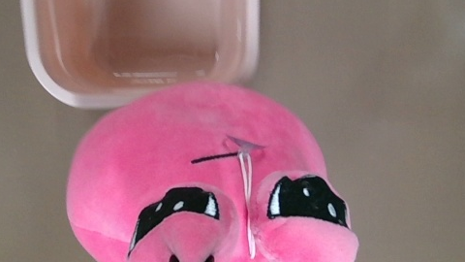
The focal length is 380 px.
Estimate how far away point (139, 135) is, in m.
0.238
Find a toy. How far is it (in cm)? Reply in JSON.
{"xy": [198, 171], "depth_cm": 21.7}
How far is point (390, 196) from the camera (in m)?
0.571
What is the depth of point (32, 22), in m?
0.360
